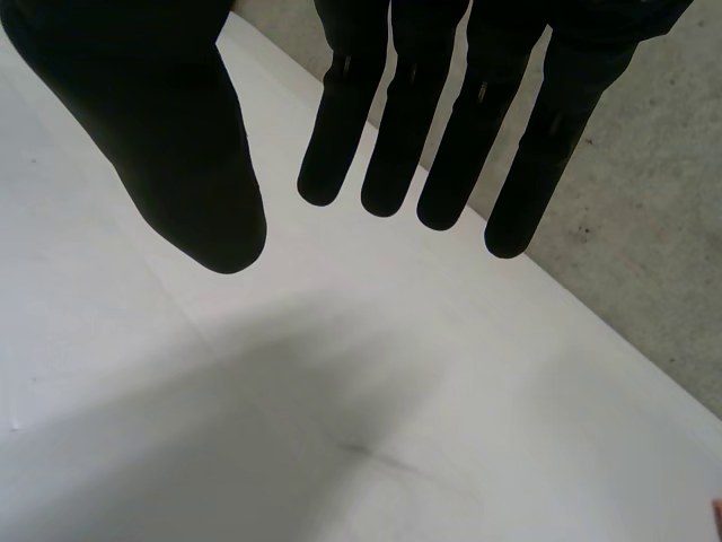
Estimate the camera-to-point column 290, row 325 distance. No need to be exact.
Close to 10 in.
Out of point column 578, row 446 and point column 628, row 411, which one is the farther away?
Point column 628, row 411 lies farther out.
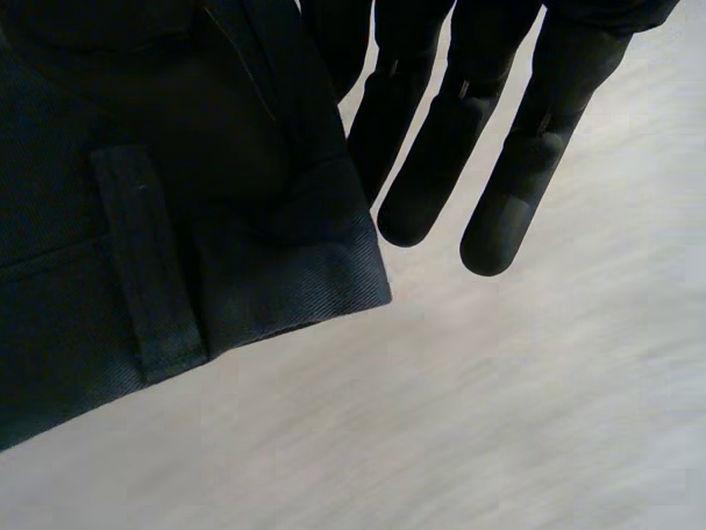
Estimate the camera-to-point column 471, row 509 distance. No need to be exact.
Close to 18 in.
